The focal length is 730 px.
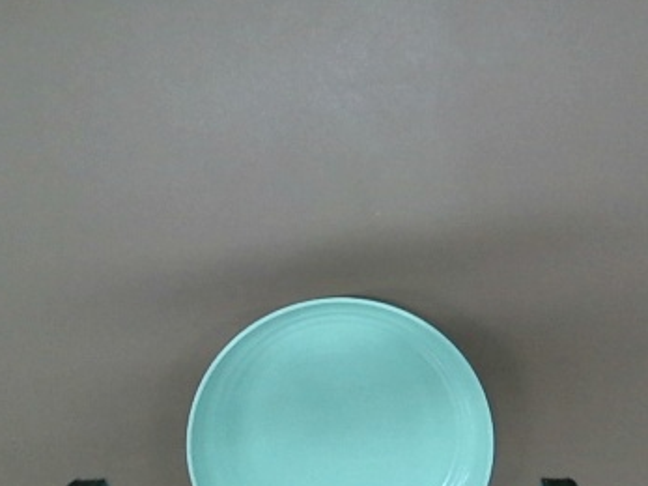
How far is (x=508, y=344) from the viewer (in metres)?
0.480

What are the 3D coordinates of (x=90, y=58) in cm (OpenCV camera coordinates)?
(-14.9, -11.8, 47.1)

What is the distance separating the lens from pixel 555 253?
471mm

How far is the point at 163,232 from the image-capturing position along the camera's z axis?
0.483m

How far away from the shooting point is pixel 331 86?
465 millimetres

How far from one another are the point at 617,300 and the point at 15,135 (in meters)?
0.410

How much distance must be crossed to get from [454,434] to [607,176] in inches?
7.80

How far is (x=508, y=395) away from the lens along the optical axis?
48.5cm

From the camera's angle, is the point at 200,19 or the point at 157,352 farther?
the point at 157,352

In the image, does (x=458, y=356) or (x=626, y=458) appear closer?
(x=458, y=356)

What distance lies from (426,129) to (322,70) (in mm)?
78

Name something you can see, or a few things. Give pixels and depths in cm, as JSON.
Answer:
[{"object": "green plate", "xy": [340, 443], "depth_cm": 49.1}]

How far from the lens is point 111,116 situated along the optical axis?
47.5 cm

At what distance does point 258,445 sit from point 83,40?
0.948 feet

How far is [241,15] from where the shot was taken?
462mm

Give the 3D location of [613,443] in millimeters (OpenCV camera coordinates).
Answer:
(198, 137, 485)

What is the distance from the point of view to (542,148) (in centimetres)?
46.3
